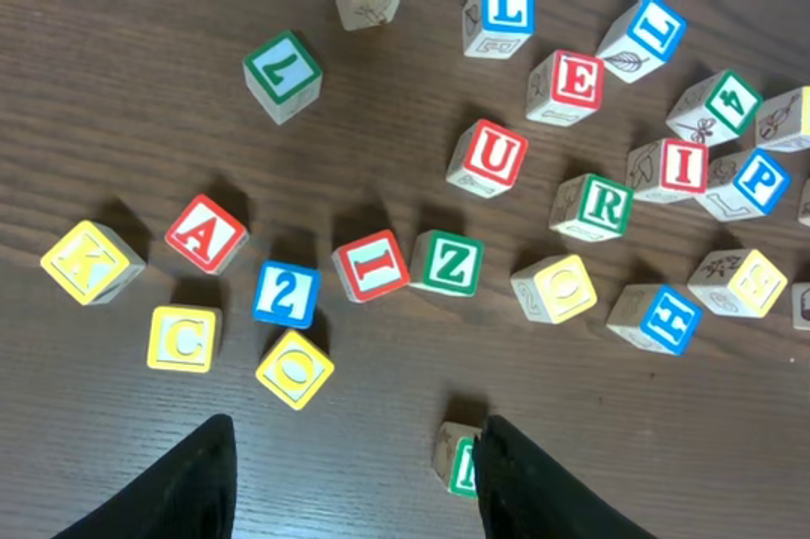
Which is closer to the gripper's jaws: the wooden cube at (553, 290), or the wooden block at (737, 283)? The wooden cube.
